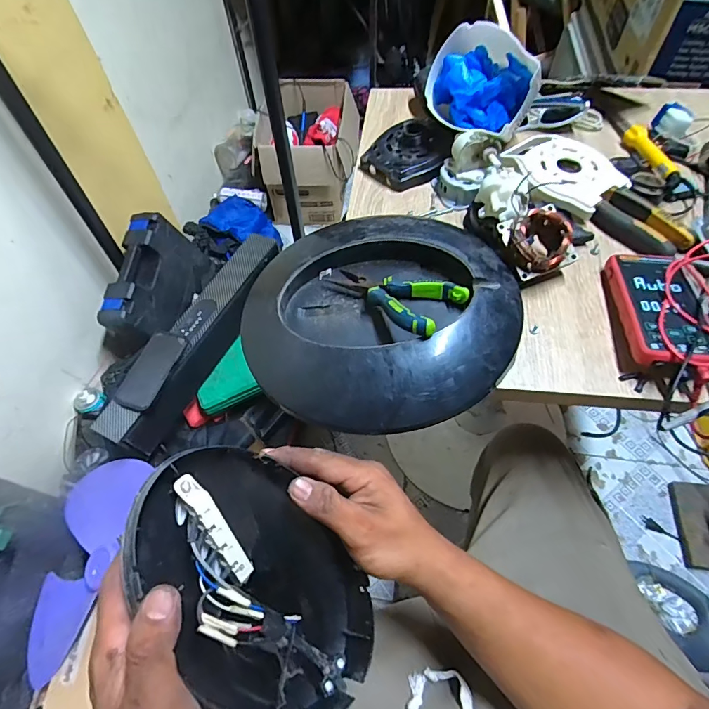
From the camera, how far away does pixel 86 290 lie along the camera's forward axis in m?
1.05

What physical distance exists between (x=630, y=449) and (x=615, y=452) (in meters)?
0.04

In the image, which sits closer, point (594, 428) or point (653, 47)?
point (653, 47)

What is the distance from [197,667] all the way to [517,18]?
2024mm

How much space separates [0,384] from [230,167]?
1.14 metres

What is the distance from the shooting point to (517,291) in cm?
45.9

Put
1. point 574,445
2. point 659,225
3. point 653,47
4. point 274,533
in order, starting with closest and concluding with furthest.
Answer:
1. point 274,533
2. point 659,225
3. point 653,47
4. point 574,445

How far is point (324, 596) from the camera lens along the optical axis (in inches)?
14.72

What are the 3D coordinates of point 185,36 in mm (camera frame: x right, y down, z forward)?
(-502, -941, 1255)

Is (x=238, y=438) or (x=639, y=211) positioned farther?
(x=238, y=438)

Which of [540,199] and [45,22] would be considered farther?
[45,22]

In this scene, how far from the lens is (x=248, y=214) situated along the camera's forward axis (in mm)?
1427

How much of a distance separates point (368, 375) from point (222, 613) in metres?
0.22

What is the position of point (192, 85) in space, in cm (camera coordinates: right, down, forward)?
(-51.3, -85.0, 133.9)

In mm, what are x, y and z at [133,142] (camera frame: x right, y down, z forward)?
(-565, -542, 1084)

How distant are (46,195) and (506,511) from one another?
1.06 m

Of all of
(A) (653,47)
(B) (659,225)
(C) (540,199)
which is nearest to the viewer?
(B) (659,225)

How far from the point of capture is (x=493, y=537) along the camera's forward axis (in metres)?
0.54

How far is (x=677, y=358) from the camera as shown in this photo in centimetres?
39.2

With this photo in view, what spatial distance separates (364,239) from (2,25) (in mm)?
780

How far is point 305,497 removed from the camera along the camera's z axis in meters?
0.33

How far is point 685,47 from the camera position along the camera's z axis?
0.83 meters

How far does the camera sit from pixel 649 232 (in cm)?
50.3
